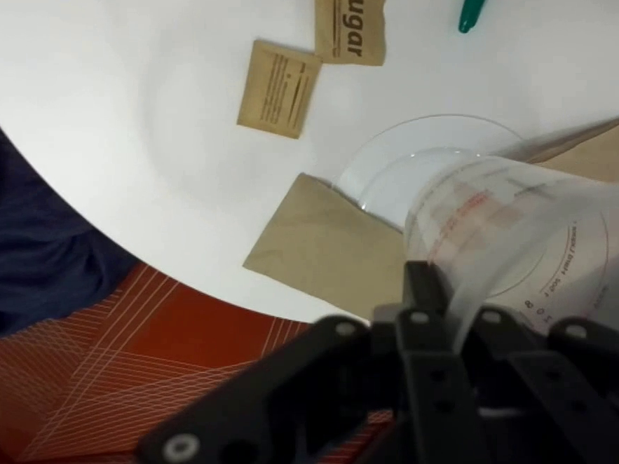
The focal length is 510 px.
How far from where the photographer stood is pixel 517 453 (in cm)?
8.4

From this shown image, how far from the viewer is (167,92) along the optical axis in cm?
37.5

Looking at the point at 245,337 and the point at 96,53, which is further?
the point at 245,337

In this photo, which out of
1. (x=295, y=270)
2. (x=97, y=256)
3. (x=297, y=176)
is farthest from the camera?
(x=97, y=256)

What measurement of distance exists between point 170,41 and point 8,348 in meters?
0.758

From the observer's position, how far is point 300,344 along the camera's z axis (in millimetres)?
113

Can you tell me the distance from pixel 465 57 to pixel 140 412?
2.945 feet

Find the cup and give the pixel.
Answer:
(589, 258)

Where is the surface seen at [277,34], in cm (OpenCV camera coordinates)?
(-2.1, -13.3, 35.0)

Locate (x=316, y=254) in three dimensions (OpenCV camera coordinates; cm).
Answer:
(0.6, 1.9, 44.1)

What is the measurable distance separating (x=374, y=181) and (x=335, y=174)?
3.2 cm

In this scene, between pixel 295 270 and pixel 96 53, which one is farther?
pixel 295 270

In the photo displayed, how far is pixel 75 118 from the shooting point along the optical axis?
0.388 m

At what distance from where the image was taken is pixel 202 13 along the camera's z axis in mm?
345

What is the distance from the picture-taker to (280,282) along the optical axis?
1.512ft

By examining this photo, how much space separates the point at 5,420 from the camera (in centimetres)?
100.7

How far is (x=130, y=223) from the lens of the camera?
43.6 cm

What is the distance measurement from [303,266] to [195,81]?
0.574 feet
